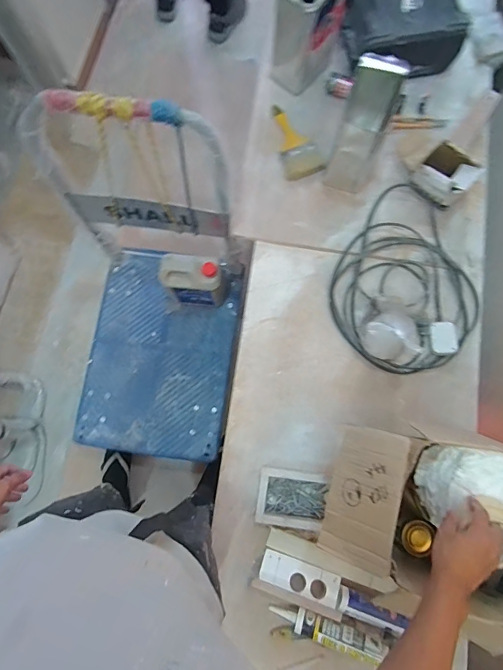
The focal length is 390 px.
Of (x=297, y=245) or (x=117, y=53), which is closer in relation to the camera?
(x=297, y=245)

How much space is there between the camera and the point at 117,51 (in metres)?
1.743

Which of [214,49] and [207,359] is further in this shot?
[214,49]

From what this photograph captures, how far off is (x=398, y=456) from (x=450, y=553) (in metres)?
0.152

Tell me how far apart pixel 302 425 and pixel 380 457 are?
28.5 centimetres

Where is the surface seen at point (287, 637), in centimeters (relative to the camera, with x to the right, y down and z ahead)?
(8.0, 66.3, 86.5)

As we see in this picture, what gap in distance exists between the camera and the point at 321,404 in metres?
0.965

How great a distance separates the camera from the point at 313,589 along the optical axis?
2.864ft

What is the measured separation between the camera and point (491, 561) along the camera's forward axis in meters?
0.572

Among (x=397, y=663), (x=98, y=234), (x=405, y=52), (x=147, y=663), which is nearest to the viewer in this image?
(x=147, y=663)

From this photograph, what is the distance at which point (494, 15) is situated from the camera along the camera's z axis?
1.073 metres

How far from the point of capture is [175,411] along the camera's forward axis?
4.266 ft

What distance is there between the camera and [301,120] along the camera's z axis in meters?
1.060

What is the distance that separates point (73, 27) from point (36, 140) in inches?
39.25

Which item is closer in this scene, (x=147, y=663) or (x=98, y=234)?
(x=147, y=663)

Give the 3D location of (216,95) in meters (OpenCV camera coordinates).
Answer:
(-0.138, -0.946, 1.555)

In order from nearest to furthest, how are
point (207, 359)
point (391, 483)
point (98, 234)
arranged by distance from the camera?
1. point (391, 483)
2. point (98, 234)
3. point (207, 359)

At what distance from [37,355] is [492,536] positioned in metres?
1.500

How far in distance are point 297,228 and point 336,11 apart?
0.491 m

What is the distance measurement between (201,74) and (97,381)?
1.298 m

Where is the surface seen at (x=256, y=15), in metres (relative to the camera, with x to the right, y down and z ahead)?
(0.022, -1.398, 1.725)

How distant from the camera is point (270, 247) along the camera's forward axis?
1.037 metres

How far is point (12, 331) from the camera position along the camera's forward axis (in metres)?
1.540
